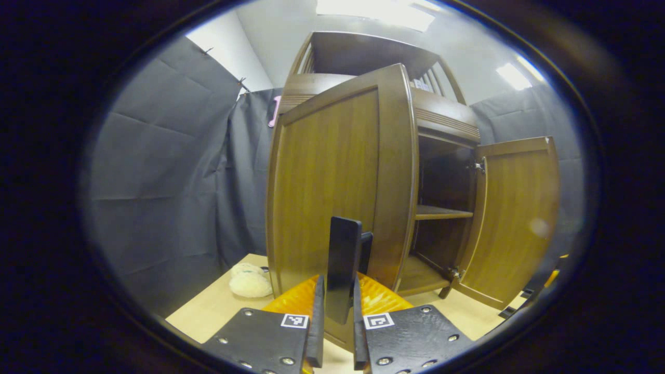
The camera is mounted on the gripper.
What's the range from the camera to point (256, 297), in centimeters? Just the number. 48.1
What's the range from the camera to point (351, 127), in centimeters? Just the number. 21.8
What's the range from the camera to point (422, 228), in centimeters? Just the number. 72.3
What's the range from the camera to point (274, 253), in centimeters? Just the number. 38.7
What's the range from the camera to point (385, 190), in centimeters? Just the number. 17.9
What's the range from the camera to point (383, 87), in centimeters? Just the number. 17.3
